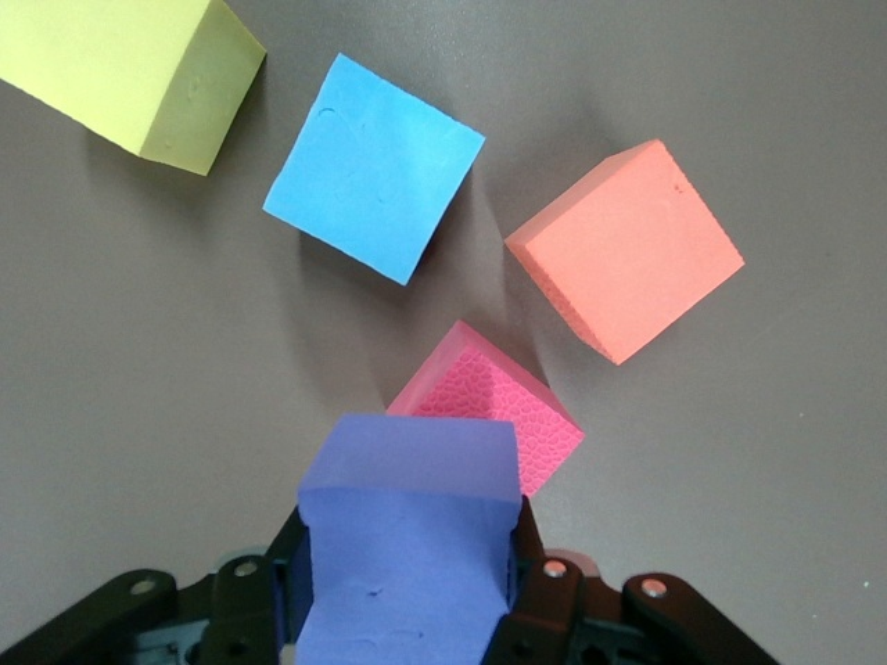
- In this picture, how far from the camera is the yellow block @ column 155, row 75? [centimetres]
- About 18.3 cm
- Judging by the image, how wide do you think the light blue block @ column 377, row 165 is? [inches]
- About 2.2 in
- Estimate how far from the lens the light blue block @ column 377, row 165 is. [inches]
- About 7.5 in
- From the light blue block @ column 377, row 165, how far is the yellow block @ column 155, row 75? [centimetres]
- About 8.1 cm
